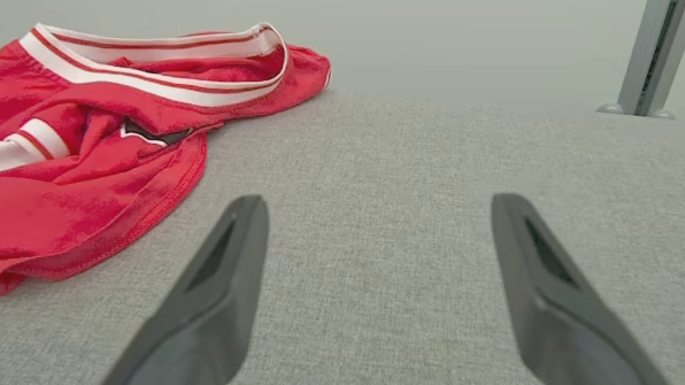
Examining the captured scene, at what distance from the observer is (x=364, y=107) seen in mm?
451

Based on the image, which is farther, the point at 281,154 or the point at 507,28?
the point at 507,28

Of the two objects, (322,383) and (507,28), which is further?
(507,28)

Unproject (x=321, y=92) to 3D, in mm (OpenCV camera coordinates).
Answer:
(-18, -86, 480)

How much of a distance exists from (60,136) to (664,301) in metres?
0.322

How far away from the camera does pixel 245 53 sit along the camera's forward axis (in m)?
0.420

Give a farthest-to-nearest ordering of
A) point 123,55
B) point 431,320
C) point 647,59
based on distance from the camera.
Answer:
point 647,59 > point 123,55 > point 431,320

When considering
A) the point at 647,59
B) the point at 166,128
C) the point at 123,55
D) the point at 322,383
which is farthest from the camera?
the point at 647,59

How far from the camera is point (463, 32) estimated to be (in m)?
0.768

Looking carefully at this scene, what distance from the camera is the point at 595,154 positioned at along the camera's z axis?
37.4 cm

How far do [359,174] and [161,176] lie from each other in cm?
11.3

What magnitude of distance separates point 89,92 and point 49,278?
11.4 centimetres

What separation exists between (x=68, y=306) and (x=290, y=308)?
0.098 metres

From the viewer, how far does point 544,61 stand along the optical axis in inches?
30.17

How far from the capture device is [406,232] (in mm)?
293

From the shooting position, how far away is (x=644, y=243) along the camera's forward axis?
0.284 meters

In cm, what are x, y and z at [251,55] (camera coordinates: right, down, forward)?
(-6.7, -10.2, 42.2)

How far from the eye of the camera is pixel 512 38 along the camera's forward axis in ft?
2.490

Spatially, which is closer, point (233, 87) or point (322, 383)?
point (322, 383)

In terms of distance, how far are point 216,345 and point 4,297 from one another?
0.233m

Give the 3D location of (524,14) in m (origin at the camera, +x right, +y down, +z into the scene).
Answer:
(0.247, -0.243, 0.737)

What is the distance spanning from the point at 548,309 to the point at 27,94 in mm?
356

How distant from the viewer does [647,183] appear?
33.7cm
